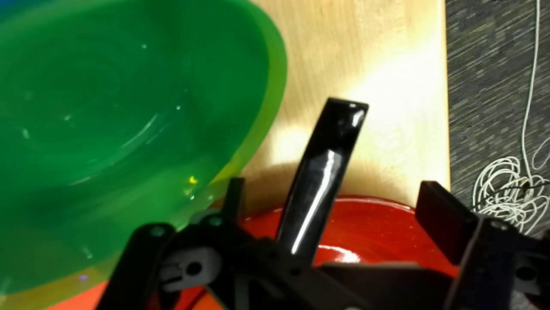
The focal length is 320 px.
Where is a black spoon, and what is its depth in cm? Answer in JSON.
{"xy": [320, 185], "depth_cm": 11.8}
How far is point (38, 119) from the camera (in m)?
0.139
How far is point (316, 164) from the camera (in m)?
0.116
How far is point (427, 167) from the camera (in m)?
0.208
